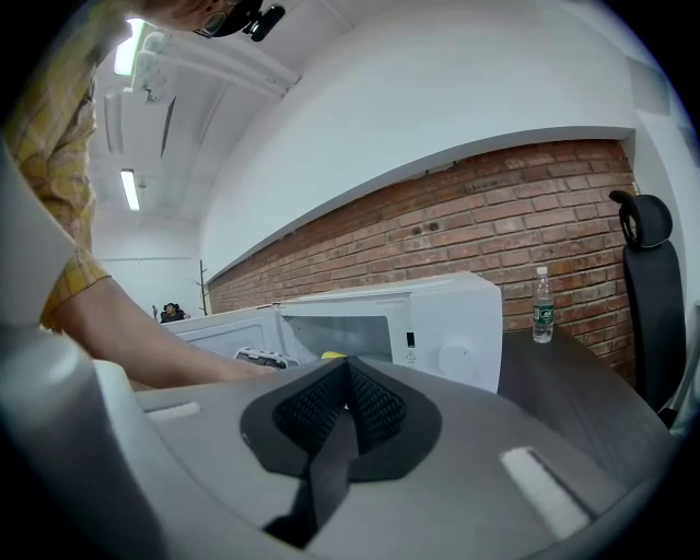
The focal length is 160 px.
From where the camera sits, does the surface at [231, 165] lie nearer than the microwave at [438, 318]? no
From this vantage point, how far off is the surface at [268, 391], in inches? 2.4 inches
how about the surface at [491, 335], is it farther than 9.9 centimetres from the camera yes
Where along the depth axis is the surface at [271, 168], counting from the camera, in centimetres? 103.9 centimetres
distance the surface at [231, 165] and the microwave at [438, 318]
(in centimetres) 268.4 centimetres
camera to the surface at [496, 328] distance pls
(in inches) 4.8 inches
